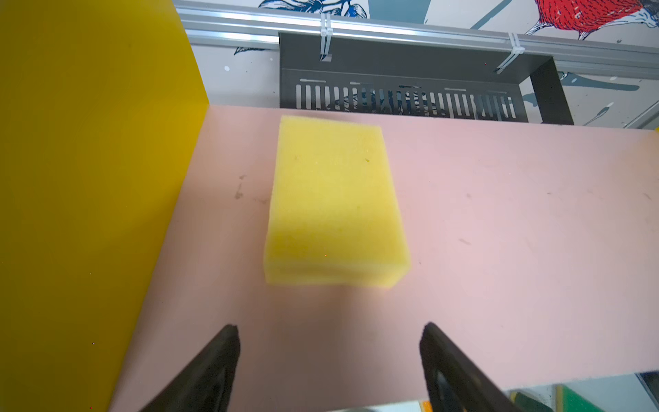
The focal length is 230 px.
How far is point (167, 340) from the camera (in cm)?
10.6
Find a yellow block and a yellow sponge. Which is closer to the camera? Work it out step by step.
Yellow block: pixel (104, 102), depth ≈ 9.0 cm
Yellow sponge: pixel (335, 241), depth ≈ 11.3 cm
Compare the depths: 9.0 < 11.3
Closer: yellow block
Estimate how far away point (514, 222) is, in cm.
16.9
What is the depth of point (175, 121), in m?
0.144
